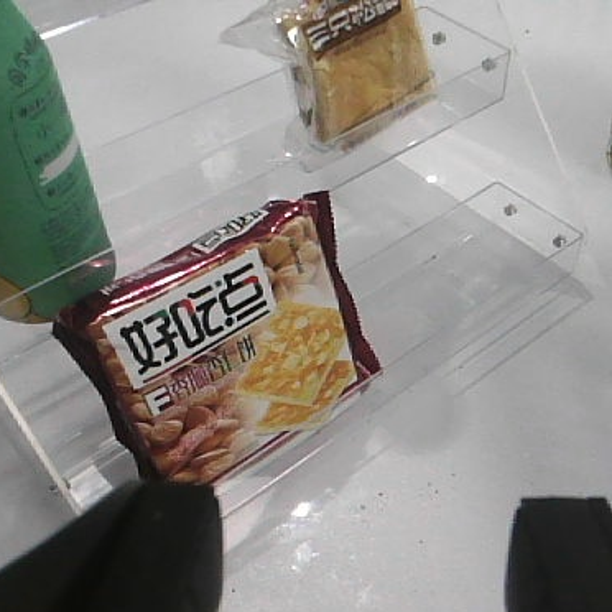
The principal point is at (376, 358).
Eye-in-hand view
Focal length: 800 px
1. position of the maroon-edged snack packet wrt camera, x forward, y right, z down, units cm?
(38.0, -7.3, -0.4)
